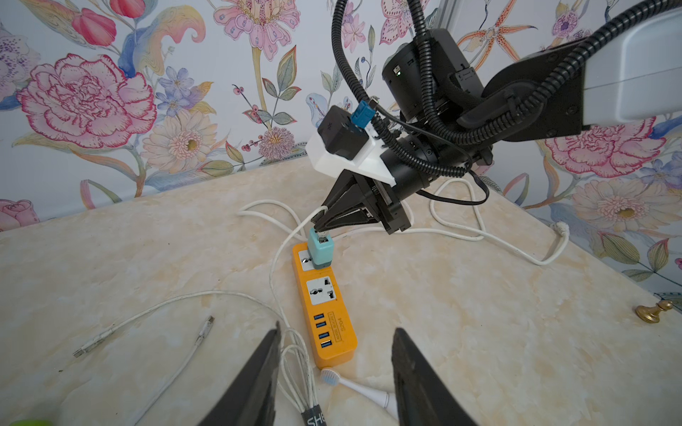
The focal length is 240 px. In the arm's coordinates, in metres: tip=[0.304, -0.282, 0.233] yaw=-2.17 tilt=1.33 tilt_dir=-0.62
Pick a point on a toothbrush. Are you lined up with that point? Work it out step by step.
Toothbrush: pixel (384, 398)
Going straight down, the gripper lands: below the image
Offset right in the image ≈ 0.077 m
Offset up in the image ≈ 0.032 m
Image right, in the arm's axes = (cos(yaw), sin(yaw)) = (cos(-2.17), sin(-2.17)) = (-0.564, -0.826)
Image up, in the arm's axes = (-sin(yaw), cos(yaw)) = (0.826, -0.564)
Move = offset right × image right + offset up × image up = 0.077 × (-0.564, -0.826) + 0.032 × (0.826, -0.564) = (-0.017, -0.082) m
Target = tip + move = (0.304, -0.282) + (-0.017, -0.082) = (0.287, -0.364) m
Distance to move = √((-0.017)² + (-0.082)²) = 0.084 m
Lined up (within 0.02 m)? 0.084 ≥ 0.02, so no
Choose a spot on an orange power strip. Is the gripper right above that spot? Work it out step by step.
Orange power strip: pixel (328, 320)
Going straight down, the gripper lands: below the image
Offset right in the image ≈ 0.008 m
Offset up in the image ≈ 0.098 m
Image right, in the arm's axes = (cos(yaw), sin(yaw)) = (cos(-2.17), sin(-2.17)) = (-0.564, -0.826)
Image up, in the arm's axes = (-sin(yaw), cos(yaw)) = (0.826, -0.564)
Move = offset right × image right + offset up × image up = 0.008 × (-0.564, -0.826) + 0.098 × (0.826, -0.564) = (0.076, -0.062) m
Target = tip + move = (0.304, -0.282) + (0.076, -0.062) = (0.380, -0.344) m
Distance to move = √(0.076² + (-0.062)²) = 0.098 m
Lined up (within 0.02 m)? 0.098 ≥ 0.02, so no
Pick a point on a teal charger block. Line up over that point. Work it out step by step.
Teal charger block: pixel (320, 249)
Going straight down, the gripper lands: below the image
Offset right in the image ≈ -0.007 m
Offset up in the image ≈ 0.165 m
Image right, in the arm's axes = (cos(yaw), sin(yaw)) = (cos(-2.17), sin(-2.17)) = (-0.564, -0.826)
Image up, in the arm's axes = (-sin(yaw), cos(yaw)) = (0.826, -0.564)
Move = offset right × image right + offset up × image up = -0.007 × (-0.564, -0.826) + 0.165 × (0.826, -0.564) = (0.140, -0.087) m
Target = tip + move = (0.304, -0.282) + (0.140, -0.087) = (0.444, -0.369) m
Distance to move = √(0.140² + (-0.087)²) = 0.165 m
Lined up already (within 0.02 m)? 0.165 ≥ 0.02, so no
